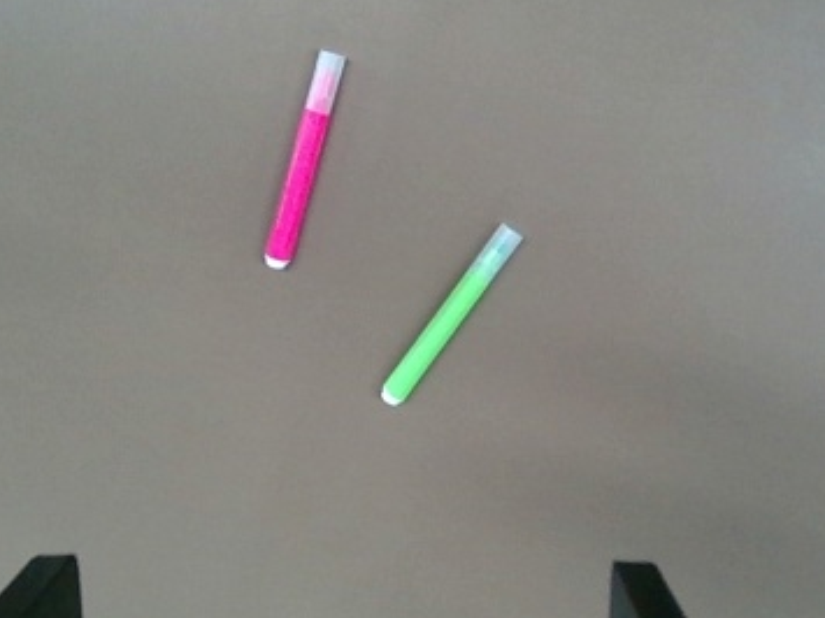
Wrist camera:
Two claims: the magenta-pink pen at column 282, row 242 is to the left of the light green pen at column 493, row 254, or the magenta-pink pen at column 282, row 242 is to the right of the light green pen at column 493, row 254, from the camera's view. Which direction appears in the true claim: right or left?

left

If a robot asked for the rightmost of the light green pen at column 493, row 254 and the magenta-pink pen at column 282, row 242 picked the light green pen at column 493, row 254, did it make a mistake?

no

